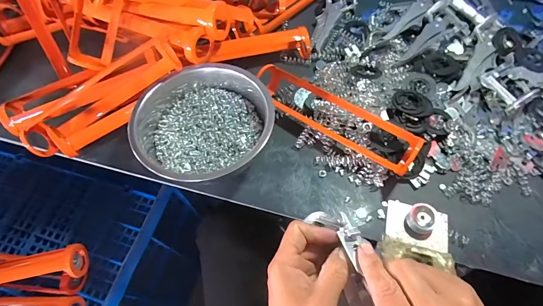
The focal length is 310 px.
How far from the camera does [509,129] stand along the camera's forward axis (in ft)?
1.42

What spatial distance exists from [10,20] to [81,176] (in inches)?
13.04

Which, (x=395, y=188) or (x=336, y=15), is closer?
(x=395, y=188)

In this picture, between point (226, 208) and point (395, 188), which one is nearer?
point (395, 188)

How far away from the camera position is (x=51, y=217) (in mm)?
627

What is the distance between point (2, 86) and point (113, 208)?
291mm

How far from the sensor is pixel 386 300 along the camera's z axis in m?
0.22

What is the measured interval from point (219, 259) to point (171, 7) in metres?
0.39

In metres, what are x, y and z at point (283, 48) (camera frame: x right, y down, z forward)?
(0.022, -0.189, 0.552)

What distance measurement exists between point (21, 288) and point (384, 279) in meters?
0.62

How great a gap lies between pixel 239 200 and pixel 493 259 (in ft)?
1.06

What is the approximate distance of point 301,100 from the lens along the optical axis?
49.6 centimetres

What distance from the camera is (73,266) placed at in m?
0.49

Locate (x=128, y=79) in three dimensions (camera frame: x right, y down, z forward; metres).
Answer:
(-0.227, -0.117, 0.485)

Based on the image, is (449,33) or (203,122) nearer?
(203,122)

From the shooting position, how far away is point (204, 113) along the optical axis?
0.46m

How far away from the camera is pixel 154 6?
45.3cm

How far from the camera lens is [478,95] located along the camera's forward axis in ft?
1.53

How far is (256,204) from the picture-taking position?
1.363 ft

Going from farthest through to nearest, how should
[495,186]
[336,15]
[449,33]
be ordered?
[336,15] → [449,33] → [495,186]

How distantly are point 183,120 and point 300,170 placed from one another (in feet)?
0.61

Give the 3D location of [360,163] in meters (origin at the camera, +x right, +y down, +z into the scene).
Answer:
(0.125, 0.015, 0.427)

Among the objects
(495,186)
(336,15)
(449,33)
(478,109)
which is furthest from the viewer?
(336,15)
